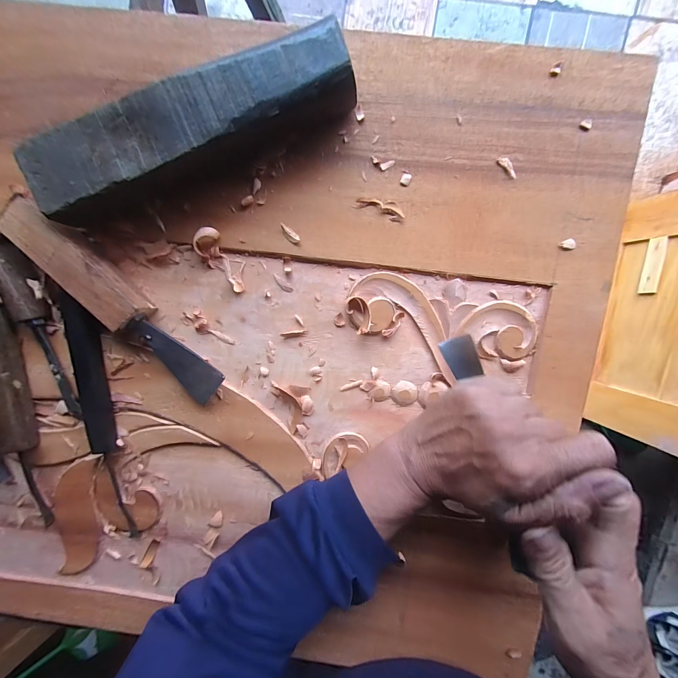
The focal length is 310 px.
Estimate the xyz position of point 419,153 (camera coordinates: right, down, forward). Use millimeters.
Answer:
(67, -156, 268)

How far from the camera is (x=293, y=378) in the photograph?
29.6 cm

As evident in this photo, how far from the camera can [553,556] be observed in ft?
0.657

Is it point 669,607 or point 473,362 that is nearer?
point 473,362

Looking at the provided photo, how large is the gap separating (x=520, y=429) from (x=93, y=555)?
420 millimetres

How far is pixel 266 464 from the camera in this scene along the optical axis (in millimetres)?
302

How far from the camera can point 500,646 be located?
0.312 metres

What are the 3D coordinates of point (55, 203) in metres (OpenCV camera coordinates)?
(-0.216, -0.103, 0.235)

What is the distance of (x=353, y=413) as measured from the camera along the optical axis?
0.299m

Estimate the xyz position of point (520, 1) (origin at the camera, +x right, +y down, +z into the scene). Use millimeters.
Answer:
(577, -1075, 1028)

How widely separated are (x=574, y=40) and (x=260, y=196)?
1387 mm

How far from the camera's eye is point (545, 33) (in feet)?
3.376

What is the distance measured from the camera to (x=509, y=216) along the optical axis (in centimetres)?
27.1

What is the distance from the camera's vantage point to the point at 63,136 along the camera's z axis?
0.753 feet

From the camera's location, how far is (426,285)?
284mm

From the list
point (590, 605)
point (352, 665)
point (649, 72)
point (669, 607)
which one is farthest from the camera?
point (669, 607)

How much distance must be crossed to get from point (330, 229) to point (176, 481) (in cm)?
28.6

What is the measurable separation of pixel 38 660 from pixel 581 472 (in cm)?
187.3

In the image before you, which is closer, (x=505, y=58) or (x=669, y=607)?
(x=505, y=58)

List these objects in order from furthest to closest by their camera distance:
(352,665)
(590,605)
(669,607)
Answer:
1. (669,607)
2. (352,665)
3. (590,605)

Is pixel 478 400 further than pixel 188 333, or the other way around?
pixel 188 333

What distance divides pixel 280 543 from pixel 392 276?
0.245m

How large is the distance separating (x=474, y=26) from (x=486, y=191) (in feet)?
3.993
